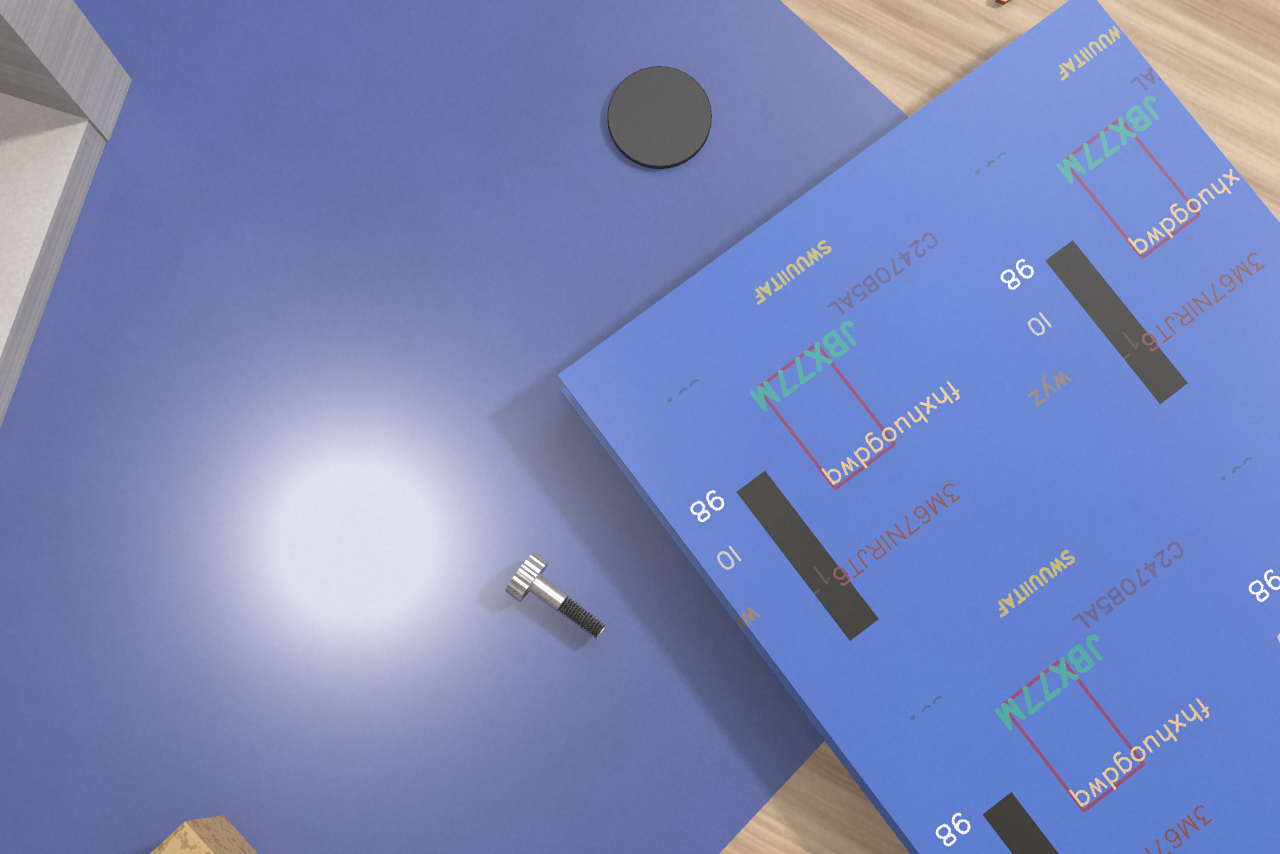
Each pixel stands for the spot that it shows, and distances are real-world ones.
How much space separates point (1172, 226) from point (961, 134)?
0.044 metres

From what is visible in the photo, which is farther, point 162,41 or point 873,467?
point 162,41

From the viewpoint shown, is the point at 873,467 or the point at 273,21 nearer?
the point at 873,467

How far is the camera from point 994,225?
388 mm

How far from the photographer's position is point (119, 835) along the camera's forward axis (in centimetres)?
38.6

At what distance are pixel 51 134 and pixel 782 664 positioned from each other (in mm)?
176

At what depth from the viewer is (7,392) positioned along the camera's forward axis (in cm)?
39.7

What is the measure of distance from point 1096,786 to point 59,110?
0.780 feet

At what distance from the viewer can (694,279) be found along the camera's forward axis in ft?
1.267

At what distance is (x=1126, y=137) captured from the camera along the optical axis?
391mm

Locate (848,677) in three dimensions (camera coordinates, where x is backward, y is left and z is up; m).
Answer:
(-0.374, -0.039, -0.047)

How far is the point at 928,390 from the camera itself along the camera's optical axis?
38.3 cm

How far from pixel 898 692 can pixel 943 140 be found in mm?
107

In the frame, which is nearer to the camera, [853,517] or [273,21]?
[853,517]

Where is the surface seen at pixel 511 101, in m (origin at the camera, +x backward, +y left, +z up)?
(-0.410, 0.026, 0.066)

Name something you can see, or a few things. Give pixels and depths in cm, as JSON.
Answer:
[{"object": "bolt", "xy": [551, 594], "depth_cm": 38.7}]

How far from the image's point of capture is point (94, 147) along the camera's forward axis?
1.321ft

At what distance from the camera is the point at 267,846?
1.267 ft
